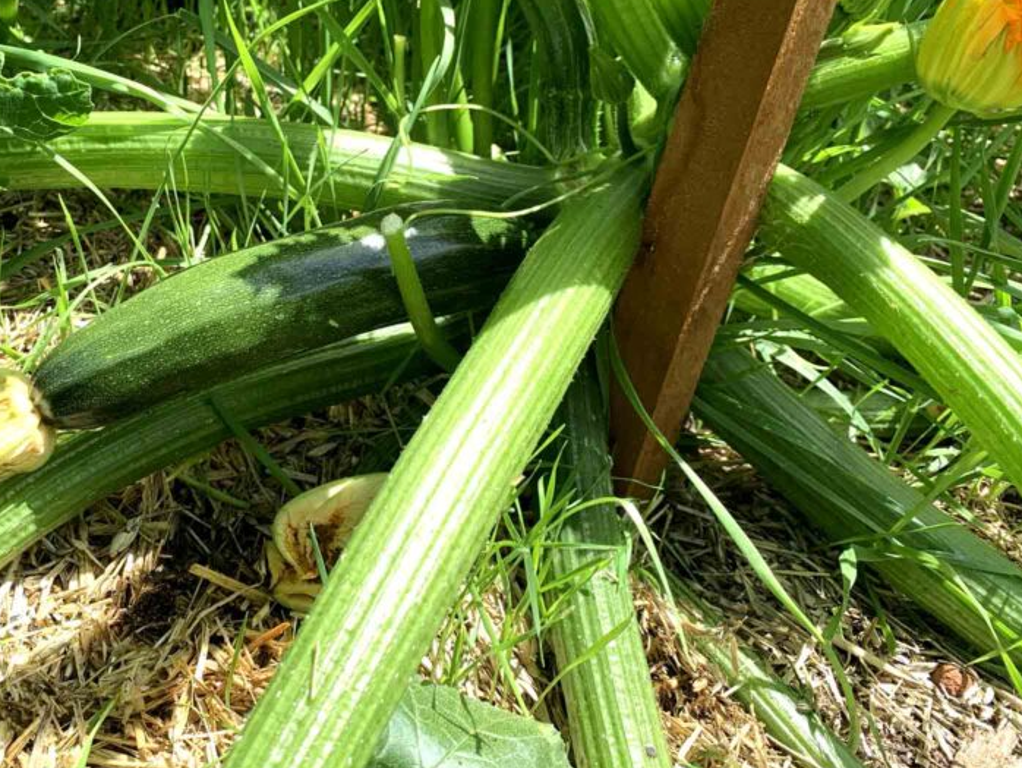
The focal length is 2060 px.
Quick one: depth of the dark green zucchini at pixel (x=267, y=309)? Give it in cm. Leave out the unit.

77

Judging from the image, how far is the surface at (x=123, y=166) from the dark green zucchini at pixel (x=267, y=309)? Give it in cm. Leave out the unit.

12

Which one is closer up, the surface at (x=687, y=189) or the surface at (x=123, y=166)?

surface at (x=687, y=189)

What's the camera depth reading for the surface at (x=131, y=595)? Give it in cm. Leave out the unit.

78

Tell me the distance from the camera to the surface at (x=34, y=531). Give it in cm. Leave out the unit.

76

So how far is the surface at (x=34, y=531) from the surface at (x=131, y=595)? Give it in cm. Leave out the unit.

4

